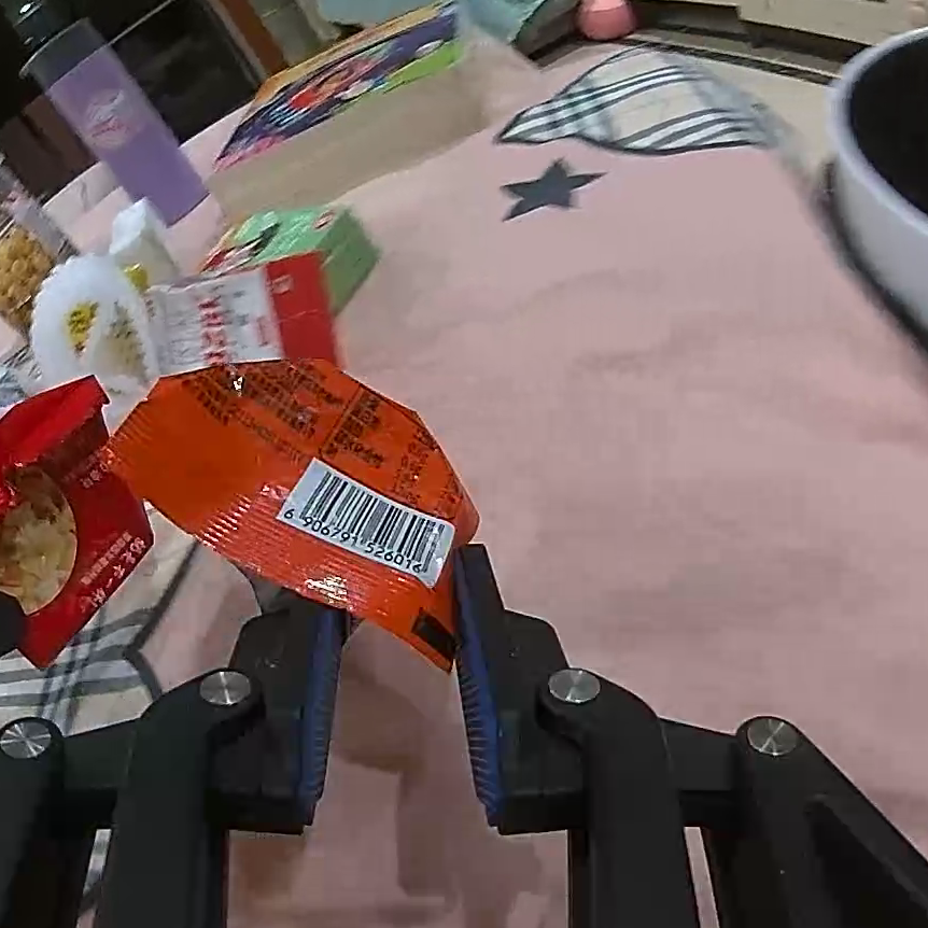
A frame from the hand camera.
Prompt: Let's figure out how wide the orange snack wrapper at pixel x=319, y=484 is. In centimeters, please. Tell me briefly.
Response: The width across the orange snack wrapper at pixel x=319, y=484 works out to 6.3 centimeters.

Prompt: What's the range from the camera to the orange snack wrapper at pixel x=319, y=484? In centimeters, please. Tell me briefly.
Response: The z-distance from the camera to the orange snack wrapper at pixel x=319, y=484 is 11.4 centimeters.

